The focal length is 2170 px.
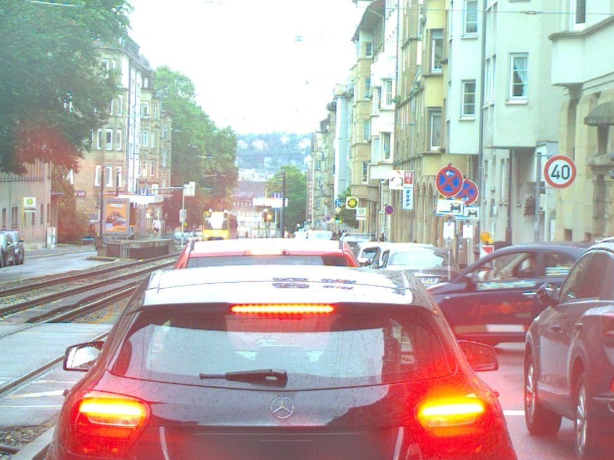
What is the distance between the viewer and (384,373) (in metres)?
7.65

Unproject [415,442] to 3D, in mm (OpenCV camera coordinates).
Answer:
(381, 744, 7635)

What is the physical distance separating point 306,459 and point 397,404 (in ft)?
1.22

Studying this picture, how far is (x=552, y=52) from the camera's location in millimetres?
56886

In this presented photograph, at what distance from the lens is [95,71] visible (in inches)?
3063

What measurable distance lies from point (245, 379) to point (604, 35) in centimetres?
4106

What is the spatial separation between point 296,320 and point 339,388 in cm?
34

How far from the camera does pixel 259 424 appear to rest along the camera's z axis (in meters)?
7.61

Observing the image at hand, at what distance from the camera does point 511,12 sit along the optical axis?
59868 mm

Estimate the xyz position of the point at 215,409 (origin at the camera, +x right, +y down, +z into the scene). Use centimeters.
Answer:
(-32, 62, 759)

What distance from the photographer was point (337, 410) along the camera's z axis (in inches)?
299

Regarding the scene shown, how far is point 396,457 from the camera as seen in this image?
298 inches

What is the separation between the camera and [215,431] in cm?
762

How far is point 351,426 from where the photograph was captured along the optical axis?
24.9 ft

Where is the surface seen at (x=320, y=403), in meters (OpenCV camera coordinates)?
(0.05, 0.60, 7.57)

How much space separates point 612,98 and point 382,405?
39.6 meters
